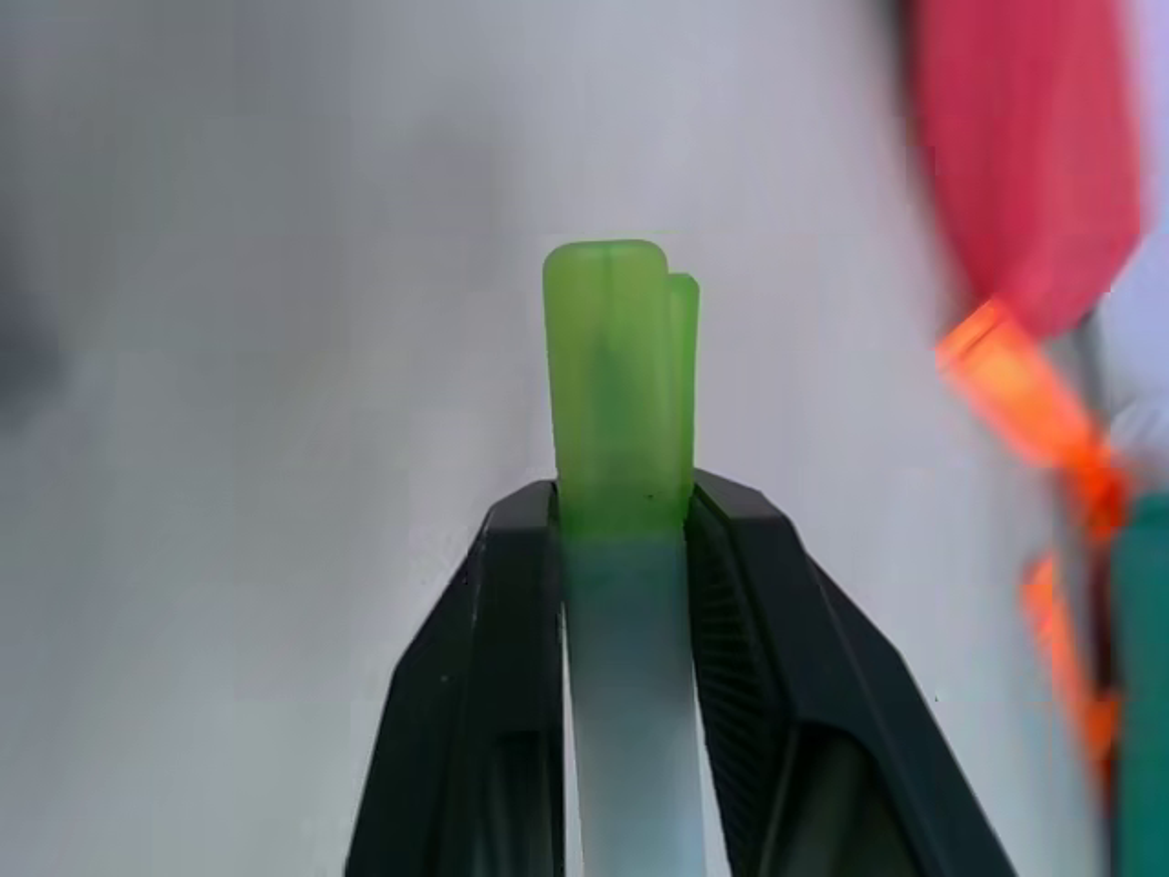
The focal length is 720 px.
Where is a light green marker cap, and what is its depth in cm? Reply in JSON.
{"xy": [618, 315], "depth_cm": 8.2}
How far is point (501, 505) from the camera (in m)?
0.084
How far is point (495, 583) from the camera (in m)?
0.070
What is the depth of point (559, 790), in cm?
6.2
